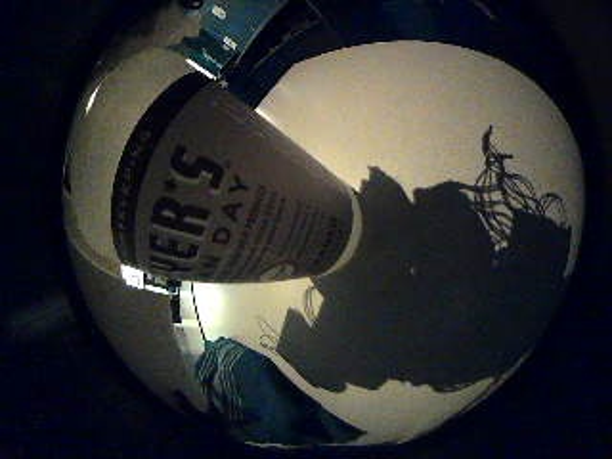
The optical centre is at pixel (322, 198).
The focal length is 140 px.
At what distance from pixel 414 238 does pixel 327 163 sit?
4.00 inches

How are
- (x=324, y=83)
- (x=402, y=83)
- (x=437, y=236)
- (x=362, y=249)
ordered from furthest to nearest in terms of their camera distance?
(x=324, y=83) > (x=402, y=83) > (x=362, y=249) > (x=437, y=236)

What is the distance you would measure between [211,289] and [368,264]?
350 mm

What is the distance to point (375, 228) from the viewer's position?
97mm

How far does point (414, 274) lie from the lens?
2.86 inches

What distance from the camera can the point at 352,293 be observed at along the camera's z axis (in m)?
0.089

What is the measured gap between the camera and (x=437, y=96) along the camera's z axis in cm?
9.7

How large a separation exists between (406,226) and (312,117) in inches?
7.17

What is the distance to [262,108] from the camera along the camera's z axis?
37.1cm

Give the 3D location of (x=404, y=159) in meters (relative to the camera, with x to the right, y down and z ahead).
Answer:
(0.061, -0.026, 0.101)

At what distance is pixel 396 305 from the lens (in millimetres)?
71

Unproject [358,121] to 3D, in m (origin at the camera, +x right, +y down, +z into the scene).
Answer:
(0.035, -0.076, 0.140)

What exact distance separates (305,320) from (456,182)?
0.161 m

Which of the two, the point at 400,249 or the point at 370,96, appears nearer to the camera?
the point at 400,249

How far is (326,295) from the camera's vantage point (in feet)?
0.324

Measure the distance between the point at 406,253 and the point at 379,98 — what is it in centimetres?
15.3

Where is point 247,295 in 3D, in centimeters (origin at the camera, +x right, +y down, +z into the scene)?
(-10.3, 13.5, 14.9)

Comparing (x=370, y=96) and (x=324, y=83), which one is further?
(x=324, y=83)

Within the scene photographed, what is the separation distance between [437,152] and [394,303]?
109mm

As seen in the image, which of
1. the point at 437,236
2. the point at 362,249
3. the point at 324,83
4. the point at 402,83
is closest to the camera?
the point at 437,236

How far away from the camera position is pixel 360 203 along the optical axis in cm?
11.0

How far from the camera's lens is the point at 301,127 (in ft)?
0.652
